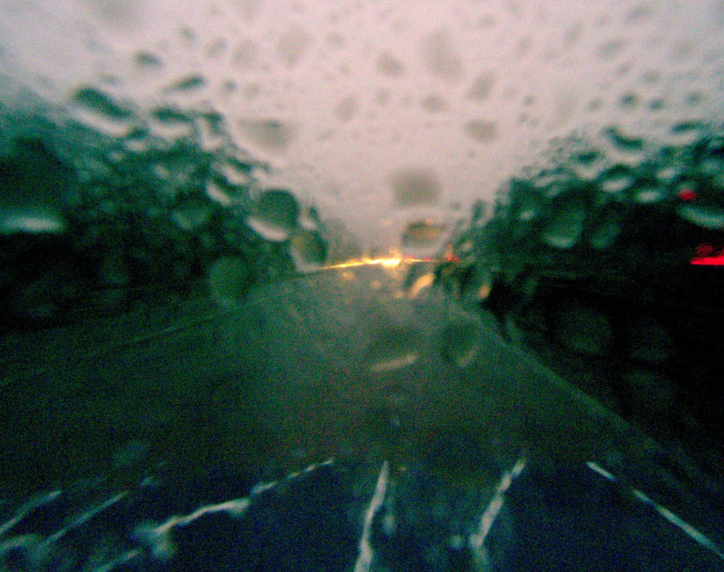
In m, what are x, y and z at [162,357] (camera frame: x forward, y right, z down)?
(7.59, -3.60, 1.29)

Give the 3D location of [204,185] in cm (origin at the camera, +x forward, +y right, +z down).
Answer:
(5355, -2081, -1347)

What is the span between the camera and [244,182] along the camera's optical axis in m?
53.4

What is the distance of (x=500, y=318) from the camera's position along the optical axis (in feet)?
33.4

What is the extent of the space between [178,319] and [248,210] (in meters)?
43.1

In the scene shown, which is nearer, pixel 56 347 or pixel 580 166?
pixel 56 347

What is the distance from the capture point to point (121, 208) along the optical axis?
49.7m

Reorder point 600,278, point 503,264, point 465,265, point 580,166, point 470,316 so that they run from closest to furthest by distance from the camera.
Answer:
point 600,278
point 470,316
point 503,264
point 465,265
point 580,166

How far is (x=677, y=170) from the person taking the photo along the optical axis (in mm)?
71674

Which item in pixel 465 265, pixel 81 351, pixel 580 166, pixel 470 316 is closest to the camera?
pixel 81 351

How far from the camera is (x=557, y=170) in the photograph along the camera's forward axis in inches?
2537

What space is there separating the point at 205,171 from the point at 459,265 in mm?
41728

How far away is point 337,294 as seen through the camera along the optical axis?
19261 millimetres

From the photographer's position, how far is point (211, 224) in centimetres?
4858

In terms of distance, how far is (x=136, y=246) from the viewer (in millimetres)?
51499

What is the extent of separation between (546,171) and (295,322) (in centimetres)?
6652

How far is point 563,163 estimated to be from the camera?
66.7 meters

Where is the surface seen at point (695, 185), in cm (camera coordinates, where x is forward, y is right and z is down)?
(3807, 3443, -1029)

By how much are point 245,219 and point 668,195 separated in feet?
163

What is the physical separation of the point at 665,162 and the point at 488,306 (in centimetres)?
6901

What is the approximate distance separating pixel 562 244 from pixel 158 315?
71634mm

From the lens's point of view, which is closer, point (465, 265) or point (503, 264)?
point (503, 264)
